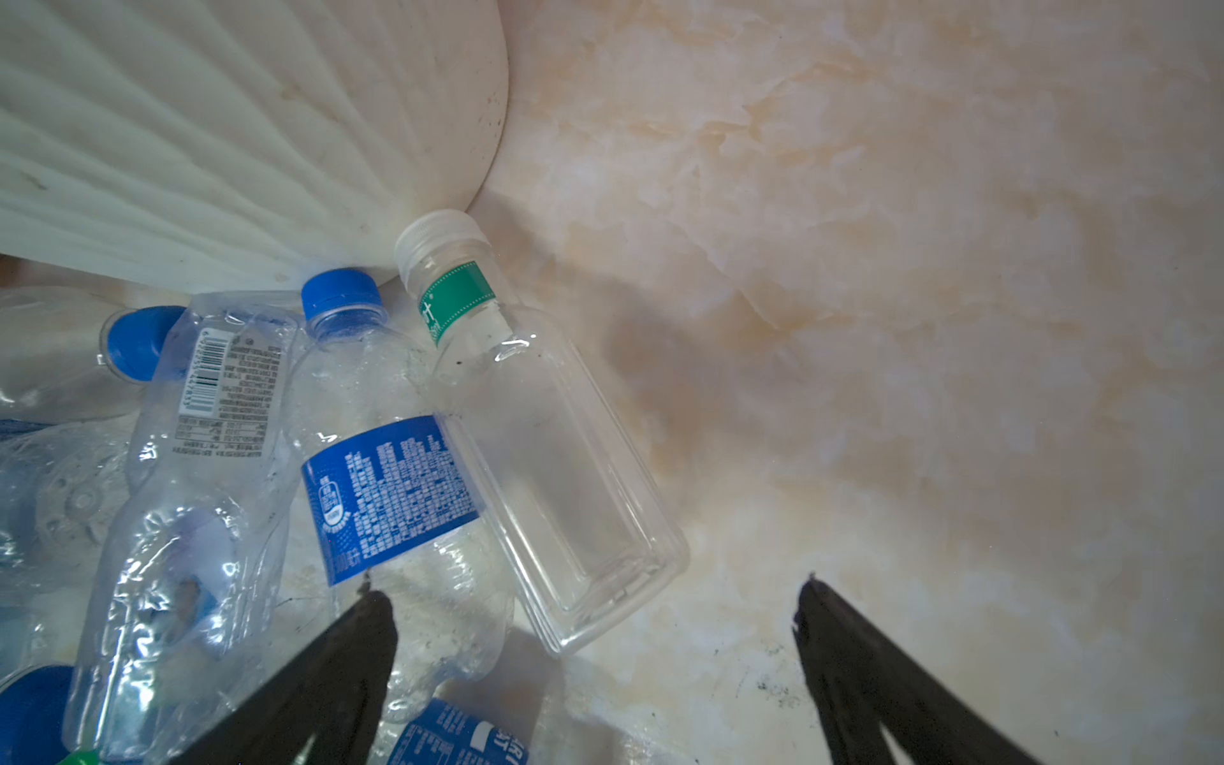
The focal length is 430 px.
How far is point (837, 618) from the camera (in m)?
0.079
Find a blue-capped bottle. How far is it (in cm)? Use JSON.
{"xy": [405, 540], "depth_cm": 14.4}
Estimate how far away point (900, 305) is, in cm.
19.8
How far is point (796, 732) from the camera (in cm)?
18.1
